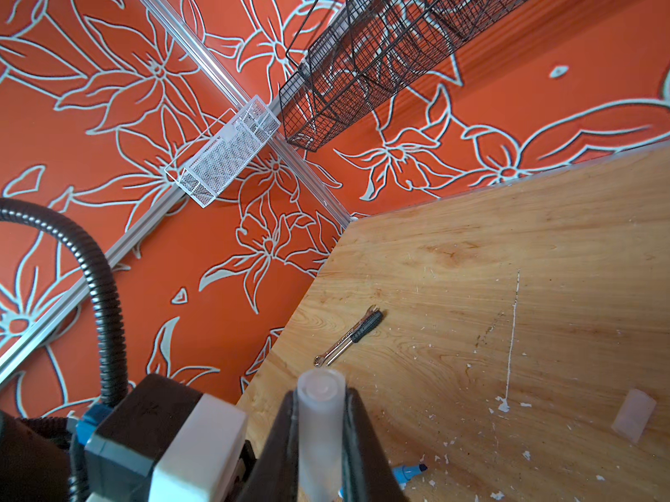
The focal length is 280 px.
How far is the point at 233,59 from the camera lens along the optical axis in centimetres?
69.6

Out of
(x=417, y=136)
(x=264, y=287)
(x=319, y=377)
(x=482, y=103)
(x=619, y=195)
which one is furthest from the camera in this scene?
(x=264, y=287)

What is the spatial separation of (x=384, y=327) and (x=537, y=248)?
10.19 inches

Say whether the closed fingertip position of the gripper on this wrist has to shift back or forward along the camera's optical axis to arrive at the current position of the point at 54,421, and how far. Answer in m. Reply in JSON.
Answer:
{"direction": "forward", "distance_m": 0.060}

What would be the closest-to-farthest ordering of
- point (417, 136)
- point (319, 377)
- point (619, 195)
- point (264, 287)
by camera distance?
point (319, 377), point (619, 195), point (417, 136), point (264, 287)

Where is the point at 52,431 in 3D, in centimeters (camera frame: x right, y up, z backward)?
(-15.7, -9.4, -15.1)

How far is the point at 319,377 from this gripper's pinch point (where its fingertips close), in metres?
0.010

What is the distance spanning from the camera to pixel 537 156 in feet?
1.661

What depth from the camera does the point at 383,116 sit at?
607mm

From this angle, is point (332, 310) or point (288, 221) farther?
point (288, 221)

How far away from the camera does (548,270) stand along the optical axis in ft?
1.246

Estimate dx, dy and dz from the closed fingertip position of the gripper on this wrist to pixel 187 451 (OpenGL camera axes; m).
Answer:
(-0.045, -0.016, 0.000)

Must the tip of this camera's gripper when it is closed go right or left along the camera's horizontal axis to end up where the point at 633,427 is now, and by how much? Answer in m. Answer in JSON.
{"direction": "right", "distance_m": 0.250}

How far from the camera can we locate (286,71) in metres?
0.635

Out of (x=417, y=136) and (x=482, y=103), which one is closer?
(x=482, y=103)

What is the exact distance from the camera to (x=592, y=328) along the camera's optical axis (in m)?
0.309

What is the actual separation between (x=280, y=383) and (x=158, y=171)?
55.4 centimetres

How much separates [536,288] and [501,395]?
138mm

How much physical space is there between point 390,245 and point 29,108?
809mm

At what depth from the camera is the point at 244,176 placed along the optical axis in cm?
78.7

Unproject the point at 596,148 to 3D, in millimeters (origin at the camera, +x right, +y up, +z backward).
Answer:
(403, 149, -451)

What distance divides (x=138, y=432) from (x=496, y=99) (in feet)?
1.916

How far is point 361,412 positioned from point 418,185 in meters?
0.677

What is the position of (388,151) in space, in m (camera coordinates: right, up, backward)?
(0.125, 0.223, -0.669)

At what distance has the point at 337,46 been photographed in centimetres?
50.8

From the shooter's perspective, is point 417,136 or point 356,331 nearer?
point 356,331

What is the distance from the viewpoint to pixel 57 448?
0.474 ft
